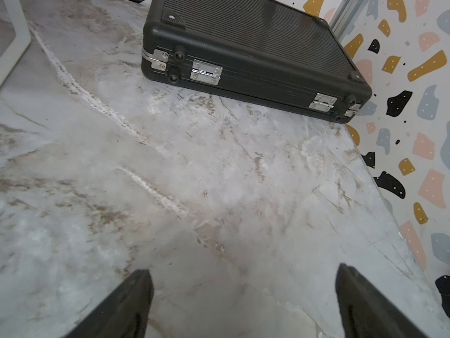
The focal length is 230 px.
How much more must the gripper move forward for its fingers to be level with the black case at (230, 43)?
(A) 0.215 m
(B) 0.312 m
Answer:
(A) 0.215 m
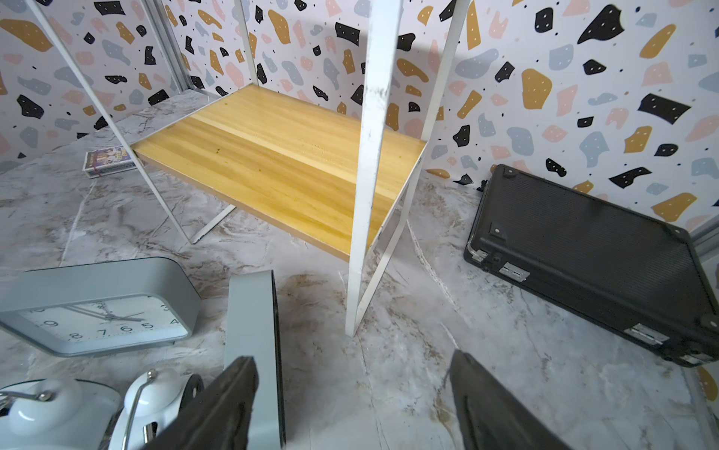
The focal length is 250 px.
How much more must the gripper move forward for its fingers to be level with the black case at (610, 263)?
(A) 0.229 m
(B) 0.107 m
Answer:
(A) 0.229 m
